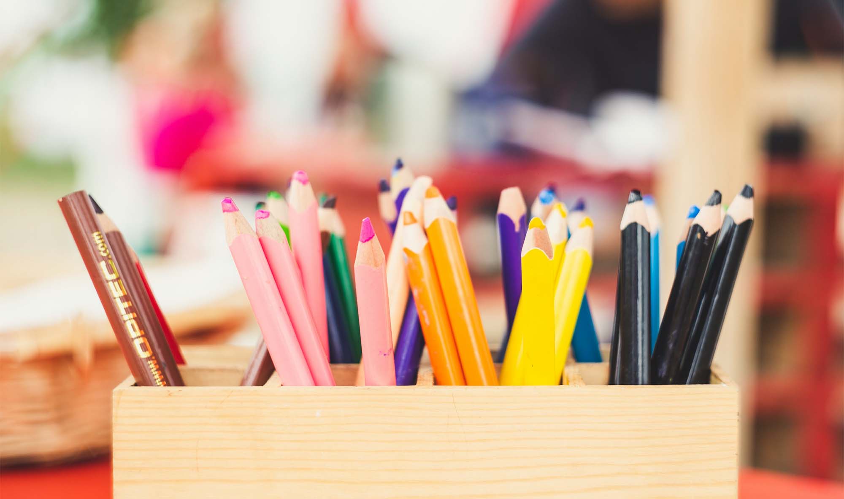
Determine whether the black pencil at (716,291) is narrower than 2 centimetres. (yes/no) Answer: yes
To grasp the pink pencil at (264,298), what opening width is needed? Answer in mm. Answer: 11 millimetres
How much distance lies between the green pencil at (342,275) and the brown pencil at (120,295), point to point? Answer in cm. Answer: 8.5 centimetres
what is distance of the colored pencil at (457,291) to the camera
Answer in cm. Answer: 31.5 centimetres
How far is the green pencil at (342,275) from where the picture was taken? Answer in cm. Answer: 35.7 centimetres
